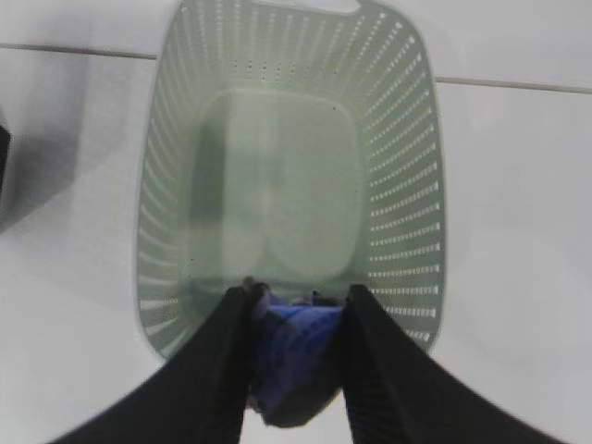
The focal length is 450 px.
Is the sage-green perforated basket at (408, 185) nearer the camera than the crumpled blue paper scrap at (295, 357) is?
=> nope
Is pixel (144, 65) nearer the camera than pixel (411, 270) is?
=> nope
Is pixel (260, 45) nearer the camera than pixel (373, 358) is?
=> nope
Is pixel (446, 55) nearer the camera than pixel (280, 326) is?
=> nope
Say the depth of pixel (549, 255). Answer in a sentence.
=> Pixel (549, 255) sits 340 mm from the camera.
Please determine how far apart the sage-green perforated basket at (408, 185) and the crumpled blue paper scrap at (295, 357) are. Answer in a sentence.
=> Taking depth into account, the sage-green perforated basket at (408, 185) and the crumpled blue paper scrap at (295, 357) are 196 mm apart.
